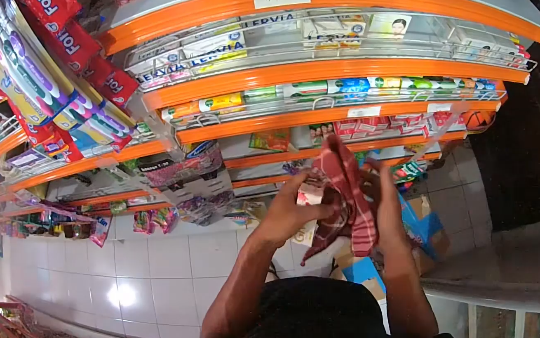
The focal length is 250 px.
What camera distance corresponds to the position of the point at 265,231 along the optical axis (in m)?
0.37

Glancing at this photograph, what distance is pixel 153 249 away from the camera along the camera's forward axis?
1.40m

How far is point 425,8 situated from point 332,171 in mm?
272

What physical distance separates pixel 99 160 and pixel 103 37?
0.39 metres

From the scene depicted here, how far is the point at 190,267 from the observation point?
1368mm

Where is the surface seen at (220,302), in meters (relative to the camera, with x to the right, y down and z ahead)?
(-0.085, 0.218, 0.372)

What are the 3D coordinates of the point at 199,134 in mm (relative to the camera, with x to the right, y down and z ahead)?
(-157, -77, 547)

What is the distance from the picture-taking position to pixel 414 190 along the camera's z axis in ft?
4.33

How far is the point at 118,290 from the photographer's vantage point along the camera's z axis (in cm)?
138.4

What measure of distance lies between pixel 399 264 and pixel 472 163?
1524 millimetres

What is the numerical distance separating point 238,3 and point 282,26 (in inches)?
6.12

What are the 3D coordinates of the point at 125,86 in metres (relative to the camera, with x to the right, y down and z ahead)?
(-0.225, -0.127, 0.333)

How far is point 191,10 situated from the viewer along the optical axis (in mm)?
255

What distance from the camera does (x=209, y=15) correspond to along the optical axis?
0.27 metres

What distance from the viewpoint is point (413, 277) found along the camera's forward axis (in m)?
0.33

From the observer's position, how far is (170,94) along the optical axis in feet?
1.32
